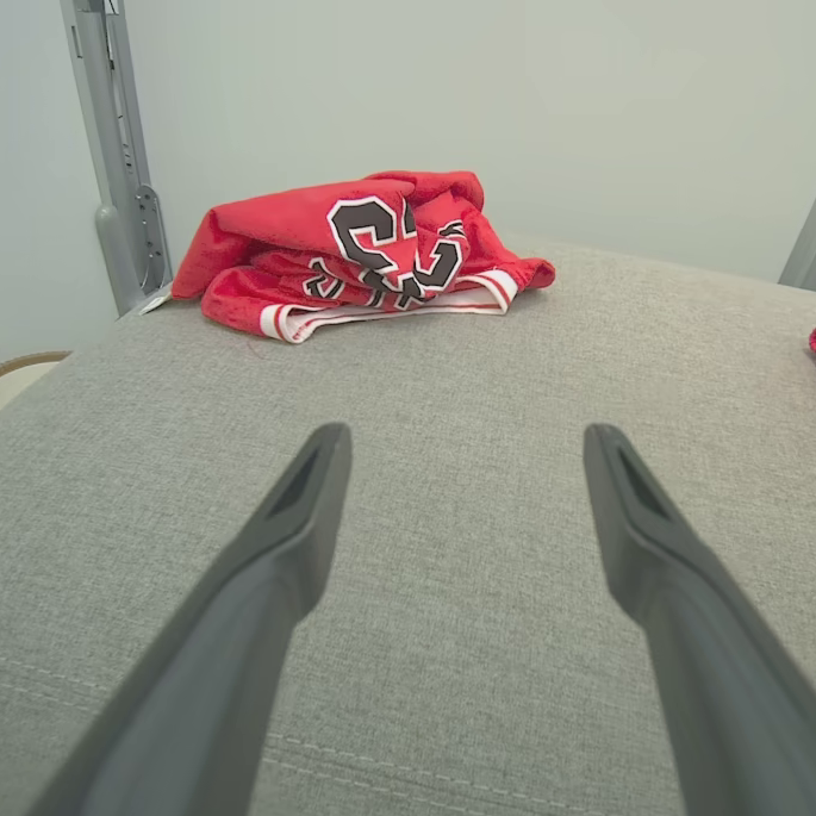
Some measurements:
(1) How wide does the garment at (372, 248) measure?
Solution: 8.4 cm
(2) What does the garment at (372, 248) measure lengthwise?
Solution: 22.0 cm
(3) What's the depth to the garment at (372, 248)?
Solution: 35.1 cm
